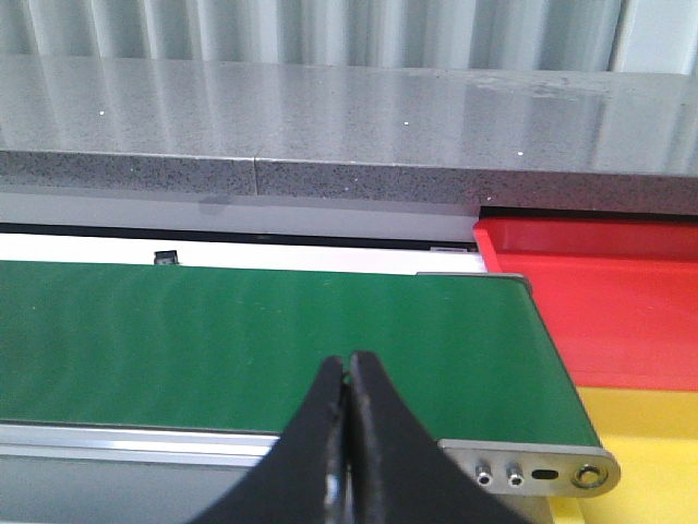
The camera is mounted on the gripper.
Q1. Does the red tray at pixel (611, 296) appear closer to the camera than the yellow tray at pixel (645, 437) in this picture?
A1. nope

Q2. Work out how far the spot at pixel (384, 264) is from the camera's viewpoint. Give it in cm.
A2. ~53.4 cm

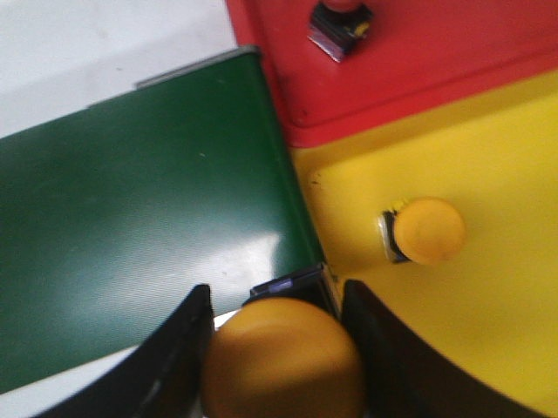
Q3. Does the spot at pixel (214, 182) appear closer to the camera than the yellow tray at pixel (488, 148) in this picture?
A3. yep

Q4. Work out how far the yellow button at pixel (283, 361) is from the camera's viewpoint. Give it in cm.
A4. ~8.9 cm

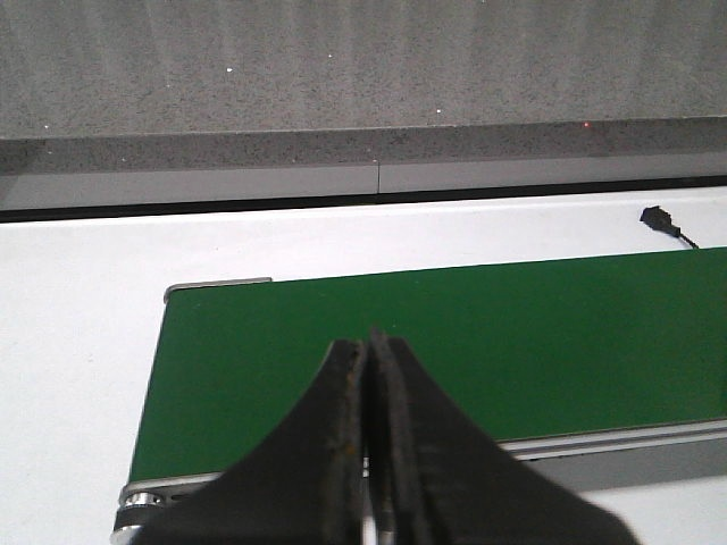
Q5. Does the small black plug at pixel (659, 219) appear closer to the camera than the belt at pixel (511, 329) in this picture?
A5. nope

Q6. Work out how far the spot at pixel (21, 294) is from the camera's viewpoint. Give it in cm.
A6. ~50.6 cm

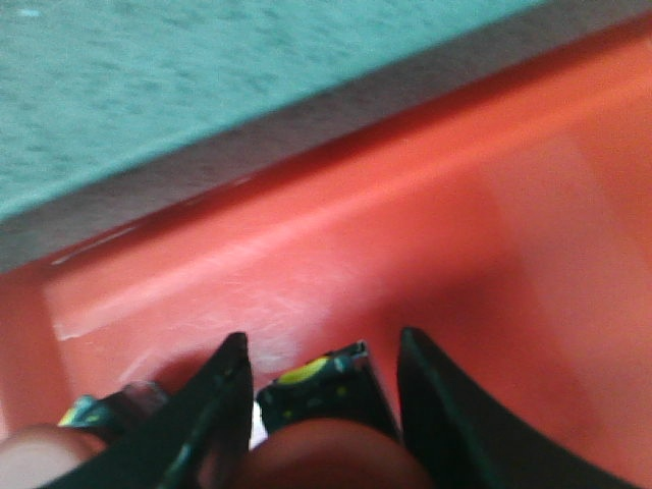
Q7. Does the red button at pixel (331, 443) appear closer to the camera than the spot at pixel (116, 175) in this picture?
A7. yep

Q8. Work out how far the red tray at pixel (489, 234) is from the camera's viewpoint. Give it in cm.
A8. ~21.1 cm

